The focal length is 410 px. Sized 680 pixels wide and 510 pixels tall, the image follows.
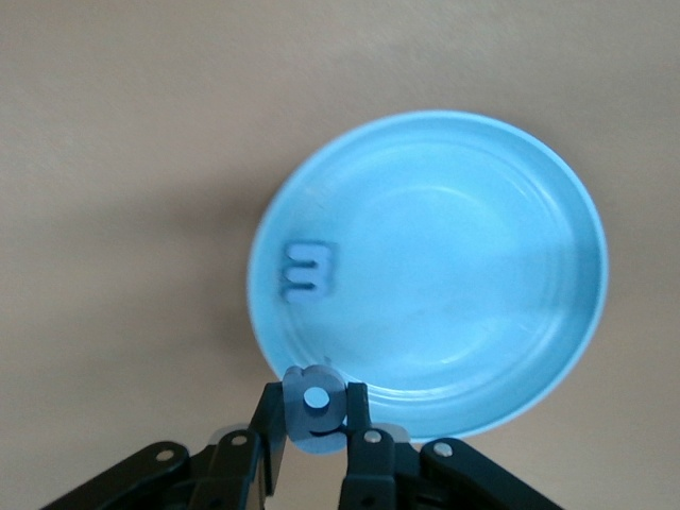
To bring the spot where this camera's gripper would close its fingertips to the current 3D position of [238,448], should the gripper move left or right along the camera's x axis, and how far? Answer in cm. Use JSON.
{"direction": "left", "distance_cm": 1.8}

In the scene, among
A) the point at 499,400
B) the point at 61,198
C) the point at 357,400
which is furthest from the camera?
the point at 499,400

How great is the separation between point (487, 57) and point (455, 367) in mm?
182

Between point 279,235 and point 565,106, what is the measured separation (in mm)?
170

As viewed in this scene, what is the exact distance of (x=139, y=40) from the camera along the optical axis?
21.0 centimetres

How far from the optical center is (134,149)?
22.7 cm

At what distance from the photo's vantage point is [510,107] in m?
0.22

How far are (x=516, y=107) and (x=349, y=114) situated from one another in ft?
0.30

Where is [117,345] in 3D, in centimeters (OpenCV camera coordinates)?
(-14.6, 5.8, 26.4)

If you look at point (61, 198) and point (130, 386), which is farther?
point (130, 386)

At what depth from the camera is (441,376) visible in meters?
0.27

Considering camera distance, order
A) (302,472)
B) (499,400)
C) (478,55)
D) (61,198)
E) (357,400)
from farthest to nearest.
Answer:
(302,472)
(499,400)
(61,198)
(478,55)
(357,400)

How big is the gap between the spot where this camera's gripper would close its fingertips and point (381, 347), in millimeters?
102

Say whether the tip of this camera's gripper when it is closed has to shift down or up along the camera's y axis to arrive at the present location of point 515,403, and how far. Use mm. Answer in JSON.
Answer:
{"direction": "down", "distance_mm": 30}

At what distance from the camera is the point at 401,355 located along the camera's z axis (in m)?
0.26

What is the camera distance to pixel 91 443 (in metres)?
0.29

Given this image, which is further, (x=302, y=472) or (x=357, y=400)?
(x=302, y=472)

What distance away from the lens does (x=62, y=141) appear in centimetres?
22.5

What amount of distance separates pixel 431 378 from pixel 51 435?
26.7 cm

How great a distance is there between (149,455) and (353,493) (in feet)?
0.19

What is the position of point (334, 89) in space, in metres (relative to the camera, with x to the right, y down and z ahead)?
(-0.004, -0.089, 0.218)

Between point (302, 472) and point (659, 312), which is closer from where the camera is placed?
point (659, 312)

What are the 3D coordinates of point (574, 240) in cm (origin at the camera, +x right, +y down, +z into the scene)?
(12.8, -0.9, 22.6)

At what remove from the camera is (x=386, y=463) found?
4.12 inches

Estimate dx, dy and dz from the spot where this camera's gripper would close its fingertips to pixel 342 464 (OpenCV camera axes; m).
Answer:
(0.011, 0.090, 0.131)

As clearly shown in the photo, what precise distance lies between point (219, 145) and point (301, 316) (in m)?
0.11

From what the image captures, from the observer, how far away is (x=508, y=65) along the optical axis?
0.704 feet
